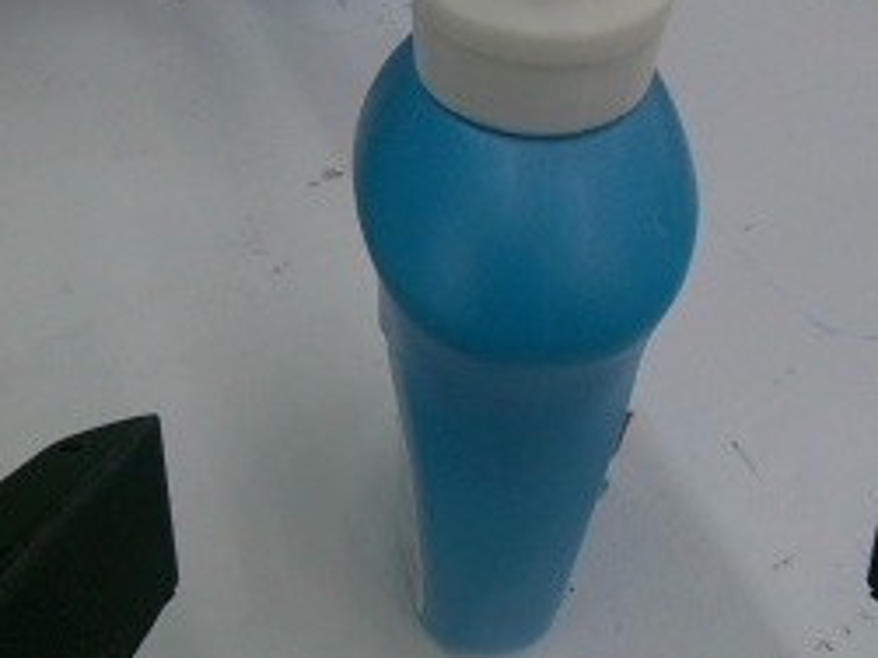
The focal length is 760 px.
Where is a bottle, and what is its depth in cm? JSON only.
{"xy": [526, 190], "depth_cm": 9.7}
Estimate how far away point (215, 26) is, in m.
0.407
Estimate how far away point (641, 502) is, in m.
0.258
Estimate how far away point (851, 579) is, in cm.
24.4
